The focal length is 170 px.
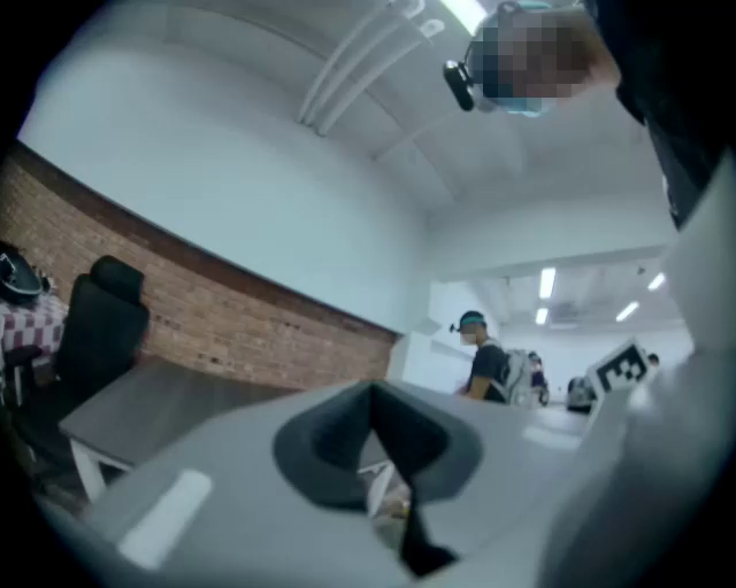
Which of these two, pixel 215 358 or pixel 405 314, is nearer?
pixel 215 358

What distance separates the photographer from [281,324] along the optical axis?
1.06 m

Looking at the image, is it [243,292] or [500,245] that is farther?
[500,245]

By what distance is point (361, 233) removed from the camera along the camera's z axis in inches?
55.10

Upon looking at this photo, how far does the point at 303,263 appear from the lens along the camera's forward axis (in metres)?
1.06

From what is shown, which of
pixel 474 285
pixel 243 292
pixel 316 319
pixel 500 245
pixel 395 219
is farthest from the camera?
pixel 474 285

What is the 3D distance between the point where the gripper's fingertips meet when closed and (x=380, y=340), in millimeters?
1550

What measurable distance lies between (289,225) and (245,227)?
0.27 metres

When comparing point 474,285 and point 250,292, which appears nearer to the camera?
point 250,292

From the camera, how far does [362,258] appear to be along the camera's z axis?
138.9 centimetres

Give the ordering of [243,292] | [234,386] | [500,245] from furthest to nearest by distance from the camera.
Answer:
[500,245], [243,292], [234,386]

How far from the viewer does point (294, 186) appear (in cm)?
103.9

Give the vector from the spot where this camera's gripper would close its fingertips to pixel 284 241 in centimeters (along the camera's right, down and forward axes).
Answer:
(-53.5, -39.1, 88.0)

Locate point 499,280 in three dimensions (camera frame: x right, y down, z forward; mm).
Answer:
(2584, -308, 3017)

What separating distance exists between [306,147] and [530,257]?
2025 mm

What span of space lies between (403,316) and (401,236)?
2.726ft

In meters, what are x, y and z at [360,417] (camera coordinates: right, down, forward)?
(-0.006, 0.073, 0.092)

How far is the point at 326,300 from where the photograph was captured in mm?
1150

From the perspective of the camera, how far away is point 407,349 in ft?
5.26

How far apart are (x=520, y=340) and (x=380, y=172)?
5674 millimetres

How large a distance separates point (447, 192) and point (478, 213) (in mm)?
441

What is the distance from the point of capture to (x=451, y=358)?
8.443 feet

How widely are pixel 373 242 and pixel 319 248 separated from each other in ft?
1.71

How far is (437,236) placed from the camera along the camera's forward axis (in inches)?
76.76

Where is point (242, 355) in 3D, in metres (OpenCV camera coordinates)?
(-0.770, 0.358, 0.885)

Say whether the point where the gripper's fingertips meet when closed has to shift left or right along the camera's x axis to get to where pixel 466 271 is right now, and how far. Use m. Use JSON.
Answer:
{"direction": "right", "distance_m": 0.923}

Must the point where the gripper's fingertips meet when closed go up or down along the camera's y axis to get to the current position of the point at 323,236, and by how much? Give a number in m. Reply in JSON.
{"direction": "up", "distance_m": 0.479}
